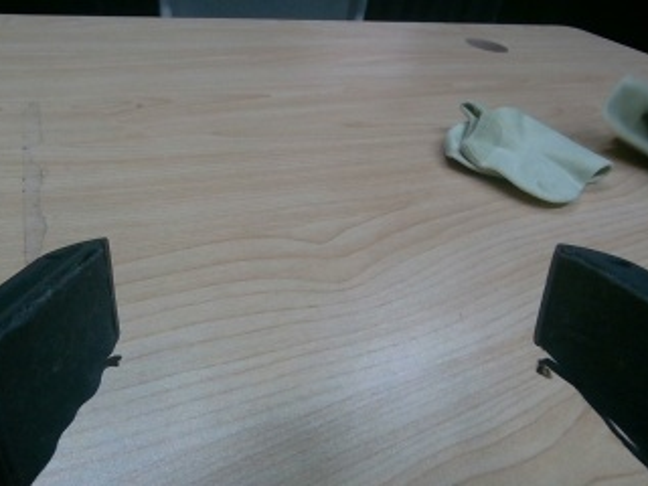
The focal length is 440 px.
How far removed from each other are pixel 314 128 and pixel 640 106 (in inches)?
8.90

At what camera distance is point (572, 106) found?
0.411 meters

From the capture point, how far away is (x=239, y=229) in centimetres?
20.3

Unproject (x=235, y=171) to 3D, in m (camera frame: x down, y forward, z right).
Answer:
(-0.040, 0.240, -0.049)

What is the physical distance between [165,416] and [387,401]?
0.072m

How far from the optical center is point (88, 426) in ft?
0.405

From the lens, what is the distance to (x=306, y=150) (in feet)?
0.890

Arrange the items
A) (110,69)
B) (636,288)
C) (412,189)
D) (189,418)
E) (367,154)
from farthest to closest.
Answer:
(110,69)
(367,154)
(412,189)
(189,418)
(636,288)

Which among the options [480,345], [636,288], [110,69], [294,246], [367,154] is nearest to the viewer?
[636,288]

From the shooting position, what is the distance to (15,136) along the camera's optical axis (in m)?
0.232

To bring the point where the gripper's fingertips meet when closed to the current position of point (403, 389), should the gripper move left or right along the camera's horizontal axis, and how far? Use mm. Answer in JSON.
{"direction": "right", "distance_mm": 27}

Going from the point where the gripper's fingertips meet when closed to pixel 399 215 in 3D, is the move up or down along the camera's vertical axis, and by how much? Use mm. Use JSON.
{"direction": "up", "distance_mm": 22}

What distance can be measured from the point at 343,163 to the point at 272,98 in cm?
9.8

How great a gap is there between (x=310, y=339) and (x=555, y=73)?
18.36 inches

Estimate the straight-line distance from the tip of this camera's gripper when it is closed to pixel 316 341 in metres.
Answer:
0.056

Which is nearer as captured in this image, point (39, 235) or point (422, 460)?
point (422, 460)

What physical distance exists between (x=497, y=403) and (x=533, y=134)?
0.728 feet

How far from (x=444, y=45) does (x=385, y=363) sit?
461mm

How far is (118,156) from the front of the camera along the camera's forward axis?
23.4cm

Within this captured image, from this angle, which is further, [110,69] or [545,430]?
[110,69]

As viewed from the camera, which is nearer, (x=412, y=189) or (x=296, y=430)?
(x=296, y=430)

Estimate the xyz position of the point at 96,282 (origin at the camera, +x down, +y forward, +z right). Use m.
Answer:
(0.007, 0.076, -0.041)

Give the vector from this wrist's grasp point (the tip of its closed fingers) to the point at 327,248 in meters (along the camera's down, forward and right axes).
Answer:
(-0.005, 0.089, 0.001)

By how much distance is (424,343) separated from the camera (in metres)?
0.170

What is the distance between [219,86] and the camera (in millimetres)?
330

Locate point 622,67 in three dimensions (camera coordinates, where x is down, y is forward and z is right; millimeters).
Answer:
(-208, 551, 353)

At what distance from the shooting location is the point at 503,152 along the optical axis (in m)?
0.286
